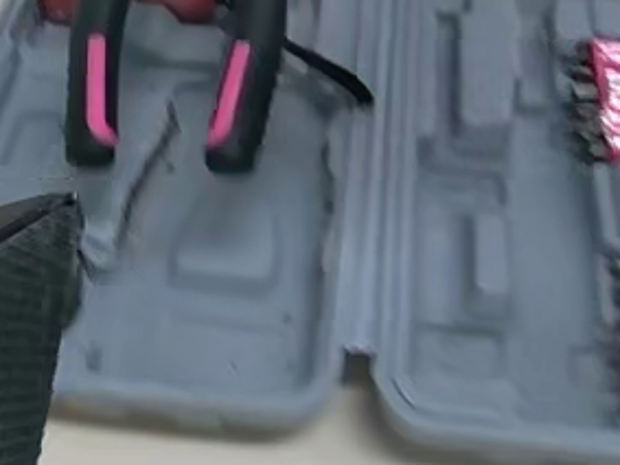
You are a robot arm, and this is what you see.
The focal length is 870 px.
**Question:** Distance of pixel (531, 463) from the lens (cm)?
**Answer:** 20.4

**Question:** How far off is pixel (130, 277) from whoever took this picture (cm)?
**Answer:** 22.6

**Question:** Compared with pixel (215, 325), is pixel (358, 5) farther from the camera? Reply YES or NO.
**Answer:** YES

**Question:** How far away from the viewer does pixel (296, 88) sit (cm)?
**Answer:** 26.5

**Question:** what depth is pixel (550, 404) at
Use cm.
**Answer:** 20.9

